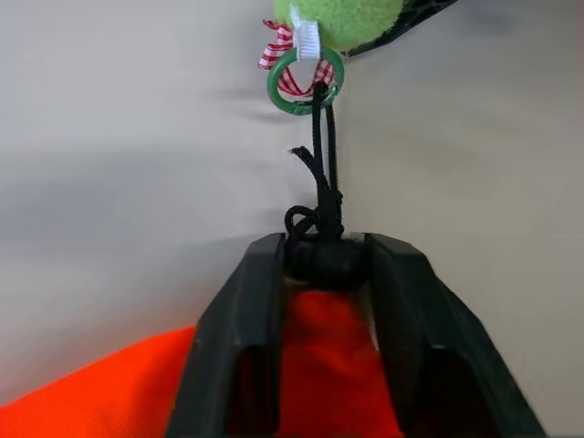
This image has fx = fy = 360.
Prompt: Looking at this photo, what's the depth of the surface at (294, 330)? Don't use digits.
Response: nine centimetres

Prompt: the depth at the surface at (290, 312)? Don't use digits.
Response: nine centimetres

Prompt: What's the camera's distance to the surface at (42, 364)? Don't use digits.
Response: eight centimetres

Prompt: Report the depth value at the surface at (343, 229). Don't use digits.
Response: ten centimetres

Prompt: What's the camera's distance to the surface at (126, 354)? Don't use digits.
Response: nine centimetres

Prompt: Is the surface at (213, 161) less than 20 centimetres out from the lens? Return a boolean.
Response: true

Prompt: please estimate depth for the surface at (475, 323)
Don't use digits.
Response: seven centimetres

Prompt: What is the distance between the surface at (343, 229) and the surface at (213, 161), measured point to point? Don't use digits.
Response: five centimetres

